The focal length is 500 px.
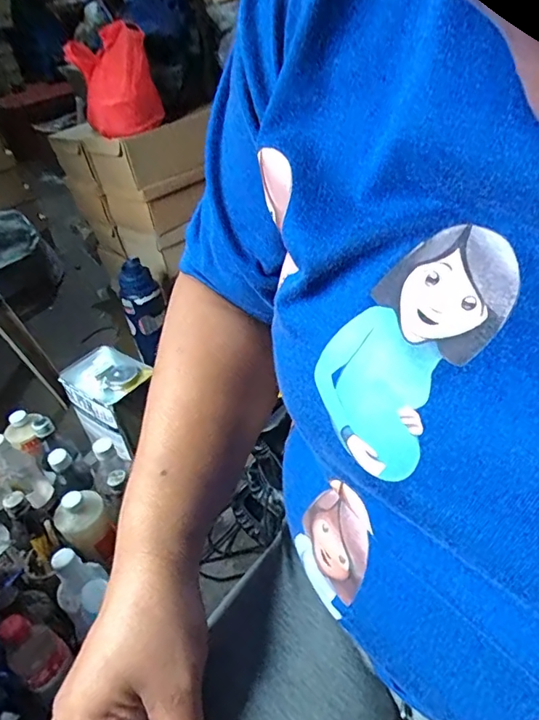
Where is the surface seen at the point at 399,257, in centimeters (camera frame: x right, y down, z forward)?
(4.6, -3.6, 17.6)

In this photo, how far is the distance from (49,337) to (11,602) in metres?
0.910

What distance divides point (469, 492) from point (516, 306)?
58mm

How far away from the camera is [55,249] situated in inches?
74.75

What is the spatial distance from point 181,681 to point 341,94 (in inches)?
10.32

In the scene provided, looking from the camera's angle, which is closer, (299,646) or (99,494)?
(299,646)

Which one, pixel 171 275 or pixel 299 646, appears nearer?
pixel 299 646

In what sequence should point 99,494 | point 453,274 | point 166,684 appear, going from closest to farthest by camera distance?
point 453,274 < point 166,684 < point 99,494

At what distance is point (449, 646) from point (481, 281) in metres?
0.130

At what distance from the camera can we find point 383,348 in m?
0.167

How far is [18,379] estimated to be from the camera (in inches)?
52.55

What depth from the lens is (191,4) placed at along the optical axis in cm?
107.8

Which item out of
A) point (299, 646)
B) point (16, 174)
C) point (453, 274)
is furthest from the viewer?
point (16, 174)

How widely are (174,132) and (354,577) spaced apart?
3.551 feet

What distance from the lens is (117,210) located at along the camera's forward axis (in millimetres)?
1104

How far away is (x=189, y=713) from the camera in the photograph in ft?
0.753

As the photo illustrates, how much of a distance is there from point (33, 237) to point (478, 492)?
1.703 m

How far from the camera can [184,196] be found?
1.137 metres

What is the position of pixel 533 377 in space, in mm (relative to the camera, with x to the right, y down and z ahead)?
(74, 5, 140)

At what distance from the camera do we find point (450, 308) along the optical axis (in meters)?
0.160

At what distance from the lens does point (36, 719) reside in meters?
0.623

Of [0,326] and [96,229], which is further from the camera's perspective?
[96,229]

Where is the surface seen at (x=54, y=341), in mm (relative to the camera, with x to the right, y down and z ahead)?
(-606, -52, 1400)
